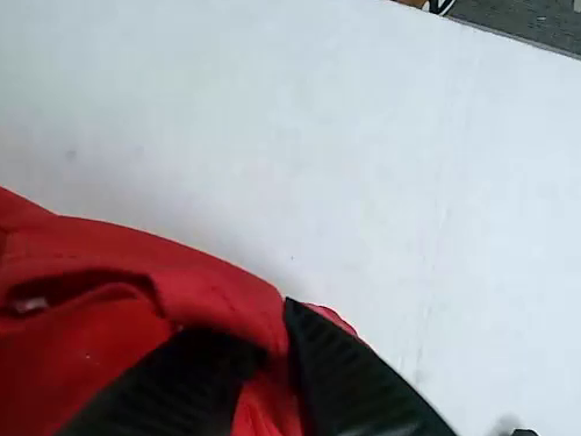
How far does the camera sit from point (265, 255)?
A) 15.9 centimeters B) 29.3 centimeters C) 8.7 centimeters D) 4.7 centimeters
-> B)
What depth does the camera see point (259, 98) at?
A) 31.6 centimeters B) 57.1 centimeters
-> A)
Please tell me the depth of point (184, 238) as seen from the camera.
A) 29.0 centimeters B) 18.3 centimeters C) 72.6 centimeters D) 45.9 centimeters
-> A)
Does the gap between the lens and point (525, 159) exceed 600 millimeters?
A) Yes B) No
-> B)
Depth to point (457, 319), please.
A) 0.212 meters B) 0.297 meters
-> B)
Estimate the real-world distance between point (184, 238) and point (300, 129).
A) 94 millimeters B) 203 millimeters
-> A)
